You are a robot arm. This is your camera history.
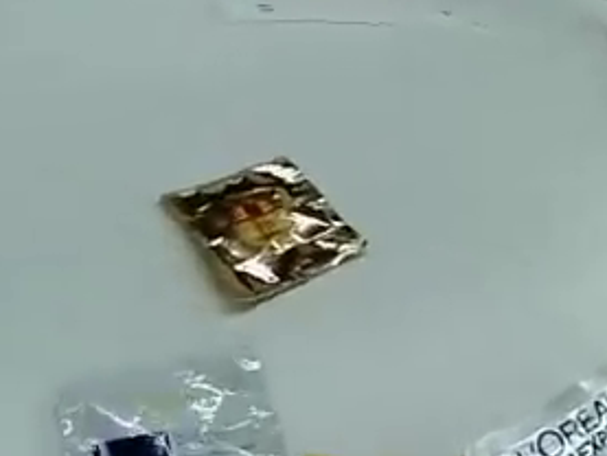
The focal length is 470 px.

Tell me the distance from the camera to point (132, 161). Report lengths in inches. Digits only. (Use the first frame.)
7.9
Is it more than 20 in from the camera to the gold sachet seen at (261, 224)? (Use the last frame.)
no
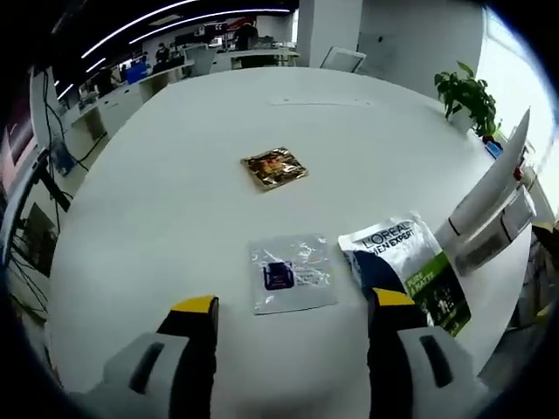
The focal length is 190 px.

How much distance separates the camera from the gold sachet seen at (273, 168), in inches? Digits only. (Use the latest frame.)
8.4
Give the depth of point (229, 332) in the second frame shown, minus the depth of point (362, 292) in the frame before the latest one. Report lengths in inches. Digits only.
-2.4
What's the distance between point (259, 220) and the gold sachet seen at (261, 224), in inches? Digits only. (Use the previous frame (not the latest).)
0.1
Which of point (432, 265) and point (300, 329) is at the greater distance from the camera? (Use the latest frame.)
point (432, 265)
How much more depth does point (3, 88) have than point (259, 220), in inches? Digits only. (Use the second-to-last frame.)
2.0
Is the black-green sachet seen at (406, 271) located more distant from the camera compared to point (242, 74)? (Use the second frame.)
no
